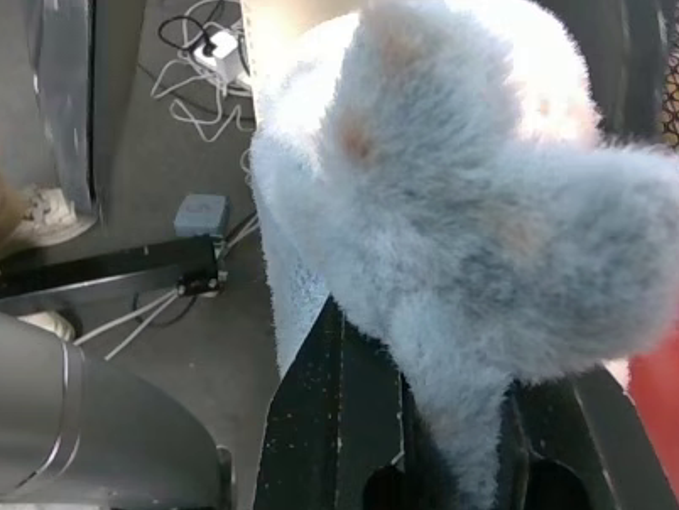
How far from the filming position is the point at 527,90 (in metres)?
0.060

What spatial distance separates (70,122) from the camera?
91 mm

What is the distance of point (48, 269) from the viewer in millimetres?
877

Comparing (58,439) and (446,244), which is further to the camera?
(58,439)

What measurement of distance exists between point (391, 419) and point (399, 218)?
18 mm

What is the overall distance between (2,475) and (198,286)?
1.847 ft

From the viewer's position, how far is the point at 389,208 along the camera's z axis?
62 millimetres

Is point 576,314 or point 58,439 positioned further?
point 58,439

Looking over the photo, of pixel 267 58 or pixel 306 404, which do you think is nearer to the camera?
pixel 306 404

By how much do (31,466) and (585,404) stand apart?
1.146 ft

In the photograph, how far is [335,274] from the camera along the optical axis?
0.235ft

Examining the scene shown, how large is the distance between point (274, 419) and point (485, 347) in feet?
0.069

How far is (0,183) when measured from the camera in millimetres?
963

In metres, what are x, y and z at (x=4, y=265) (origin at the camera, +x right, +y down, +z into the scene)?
(-0.509, 0.016, 1.011)

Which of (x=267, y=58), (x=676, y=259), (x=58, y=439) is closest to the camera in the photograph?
(x=676, y=259)

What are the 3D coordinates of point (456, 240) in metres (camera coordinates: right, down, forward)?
(0.011, -0.001, 0.059)

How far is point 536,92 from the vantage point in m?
0.062

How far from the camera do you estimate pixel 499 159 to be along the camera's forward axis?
2.19 inches

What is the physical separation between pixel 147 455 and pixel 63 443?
0.239ft

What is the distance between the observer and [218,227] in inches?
40.15

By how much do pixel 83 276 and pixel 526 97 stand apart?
2.914ft

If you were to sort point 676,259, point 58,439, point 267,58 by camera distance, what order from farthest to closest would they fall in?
point 58,439 → point 267,58 → point 676,259

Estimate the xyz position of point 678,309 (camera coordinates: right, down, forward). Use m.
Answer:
(0.029, 0.005, 0.056)
